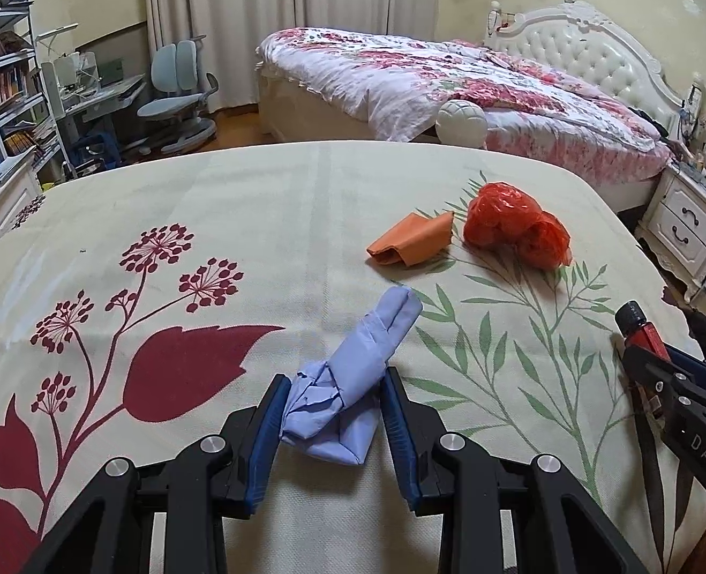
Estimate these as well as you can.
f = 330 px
1. How far off is the spot at pixel (85,335) from whoever took this picture? No need to be exact.
15 cm
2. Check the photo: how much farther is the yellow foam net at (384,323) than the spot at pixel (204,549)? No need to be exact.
I can't spot any yellow foam net.
3. Point to the crumpled red plastic bag, then give the depth in centimeters.
(517,223), 18 cm
4. Depth-wise, which is further back, the crumpled light-blue paper or the spot at pixel (337,116)?
the spot at pixel (337,116)
5. What depth does the camera see the spot at pixel (372,297) at? No need to be exact.
18 cm
